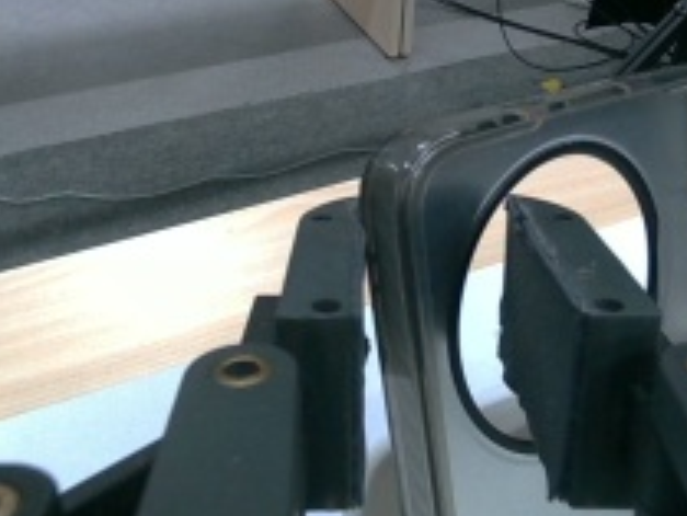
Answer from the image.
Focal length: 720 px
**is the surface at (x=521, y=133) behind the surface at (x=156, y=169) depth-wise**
no

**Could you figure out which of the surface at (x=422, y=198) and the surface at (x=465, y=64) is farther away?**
the surface at (x=465, y=64)

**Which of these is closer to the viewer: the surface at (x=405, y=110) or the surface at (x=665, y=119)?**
the surface at (x=665, y=119)

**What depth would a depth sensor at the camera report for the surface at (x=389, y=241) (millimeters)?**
90 mm

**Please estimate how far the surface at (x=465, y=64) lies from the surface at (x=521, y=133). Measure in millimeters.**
1717 mm

